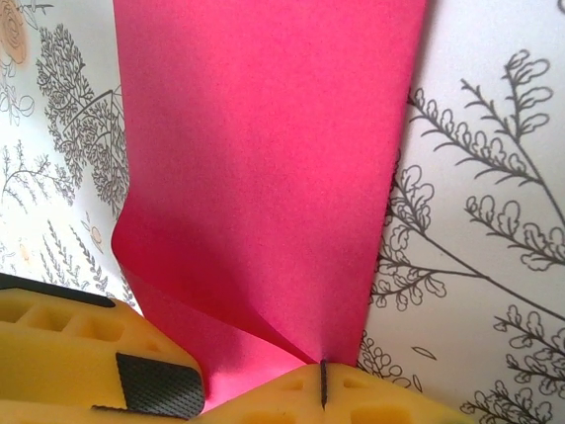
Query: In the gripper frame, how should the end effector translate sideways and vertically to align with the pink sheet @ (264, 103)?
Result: left by 1.3 cm and up by 6.3 cm
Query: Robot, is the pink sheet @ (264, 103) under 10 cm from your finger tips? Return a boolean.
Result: true
